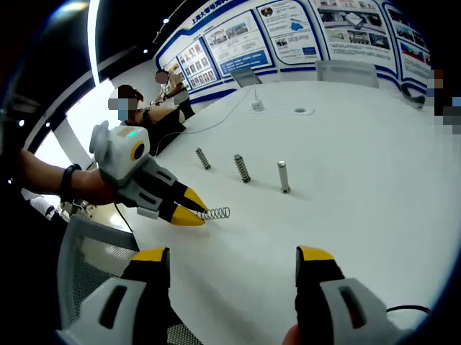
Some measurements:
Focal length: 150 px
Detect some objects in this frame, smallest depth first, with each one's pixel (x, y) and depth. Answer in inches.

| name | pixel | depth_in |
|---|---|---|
| silver metal pin | [285, 188] | 9.1 |
| metal spring on rod | [239, 161] | 10.0 |
| metal spring on rod | [204, 160] | 13.8 |
| white power adapter | [258, 106] | 20.5 |
| laptop | [163, 133] | 24.3 |
| gray mesh chair | [245, 77] | 68.8 |

